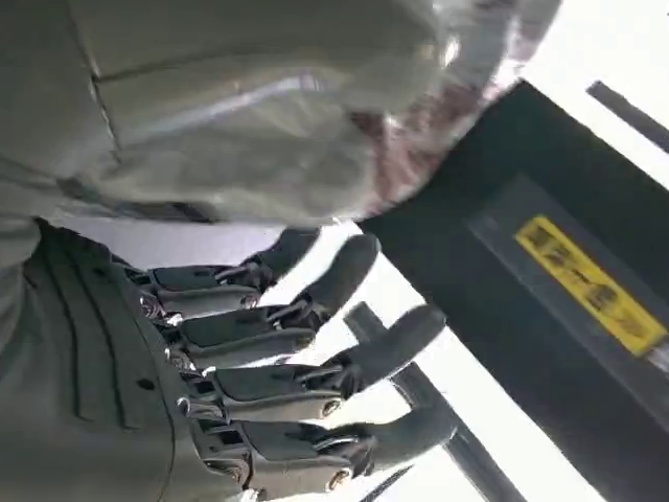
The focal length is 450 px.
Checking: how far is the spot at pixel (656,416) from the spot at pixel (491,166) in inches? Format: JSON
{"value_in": 6.6}
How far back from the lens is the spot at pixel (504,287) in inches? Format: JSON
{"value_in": 10.8}
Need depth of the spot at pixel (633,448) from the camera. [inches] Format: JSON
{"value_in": 9.4}
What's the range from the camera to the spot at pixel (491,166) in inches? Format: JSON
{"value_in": 11.2}
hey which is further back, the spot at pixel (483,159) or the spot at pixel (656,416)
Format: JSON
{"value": "spot at pixel (483,159)"}
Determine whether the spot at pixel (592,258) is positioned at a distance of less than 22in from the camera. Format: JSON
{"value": true}
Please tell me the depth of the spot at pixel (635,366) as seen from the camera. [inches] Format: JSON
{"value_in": 9.6}
